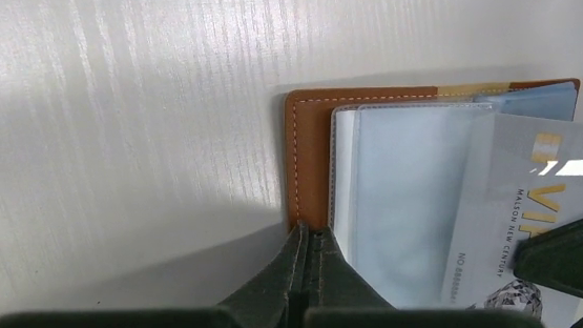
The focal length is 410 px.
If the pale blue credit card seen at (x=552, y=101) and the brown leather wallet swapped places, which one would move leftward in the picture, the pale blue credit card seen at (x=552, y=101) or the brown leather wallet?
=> the pale blue credit card
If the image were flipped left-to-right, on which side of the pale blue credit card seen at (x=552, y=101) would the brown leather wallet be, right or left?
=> right
